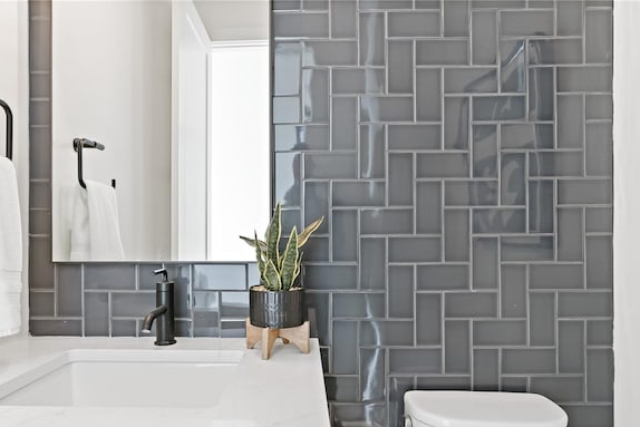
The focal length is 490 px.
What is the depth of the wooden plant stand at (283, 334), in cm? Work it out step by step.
Opposite edges: (245, 338), (310, 341)
Physical size ≈ 15.2 cm
Size in the image = √((310 - 245)² + (341 - 338)²) = 65 px
Distance from the camera = focal length · physical size / size in the image = 490 · 15.2 / 65 = 114.6 cm
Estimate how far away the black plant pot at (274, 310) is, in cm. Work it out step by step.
Opposite edges: (248, 307), (305, 307)
Physical size ≈ 12.9 cm
Size in the image = 305 - 248 = 57 px
Distance from the camera = focal length · physical size / size in the image = 490 · 12.9 / 57 = 110.9 cm
